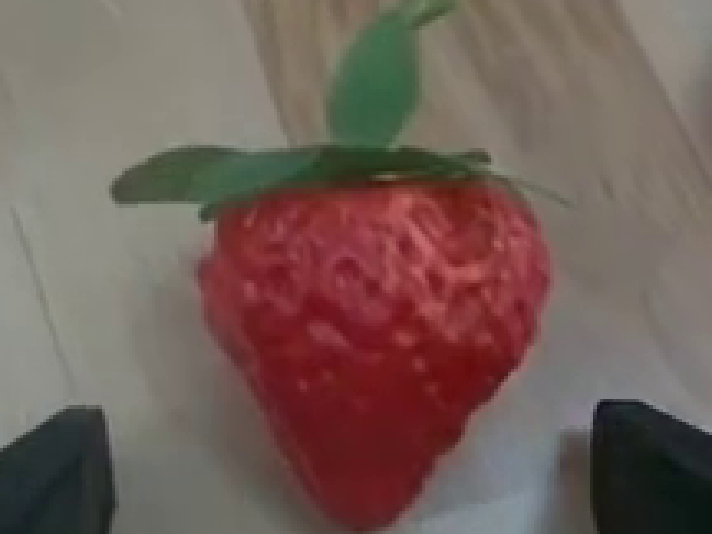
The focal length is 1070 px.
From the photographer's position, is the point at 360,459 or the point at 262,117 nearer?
the point at 360,459

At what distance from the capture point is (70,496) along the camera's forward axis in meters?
0.087

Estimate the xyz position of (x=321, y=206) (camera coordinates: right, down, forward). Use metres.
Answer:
(-0.003, -0.005, 0.094)

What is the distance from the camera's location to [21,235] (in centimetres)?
12.0

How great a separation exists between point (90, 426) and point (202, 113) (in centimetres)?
4.5

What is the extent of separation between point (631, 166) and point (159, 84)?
0.186 feet

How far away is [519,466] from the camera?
4.49 inches

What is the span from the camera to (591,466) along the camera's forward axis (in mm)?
113

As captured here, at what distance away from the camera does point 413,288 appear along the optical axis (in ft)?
0.297

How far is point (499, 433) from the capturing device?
11.5 centimetres

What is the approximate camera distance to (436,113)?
13.0 centimetres

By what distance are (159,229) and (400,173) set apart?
37mm

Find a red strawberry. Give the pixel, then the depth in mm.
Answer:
[374, 304], 91 mm

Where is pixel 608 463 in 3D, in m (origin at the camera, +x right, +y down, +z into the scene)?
(0.023, 0.018, 0.104)

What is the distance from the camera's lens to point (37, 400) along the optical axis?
0.370 feet

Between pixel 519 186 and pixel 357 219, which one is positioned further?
pixel 519 186
